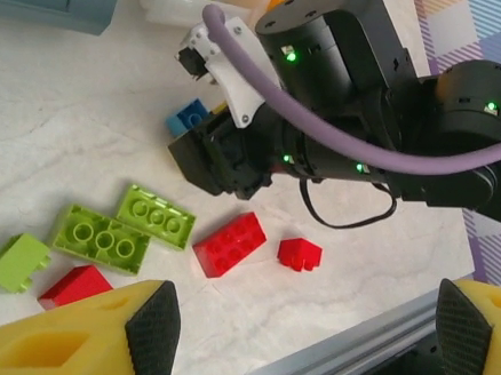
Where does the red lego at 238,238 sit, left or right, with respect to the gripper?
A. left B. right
A. left
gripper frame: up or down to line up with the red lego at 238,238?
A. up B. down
B. down
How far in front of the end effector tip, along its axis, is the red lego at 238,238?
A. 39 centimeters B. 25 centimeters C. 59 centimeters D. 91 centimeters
B. 25 centimeters
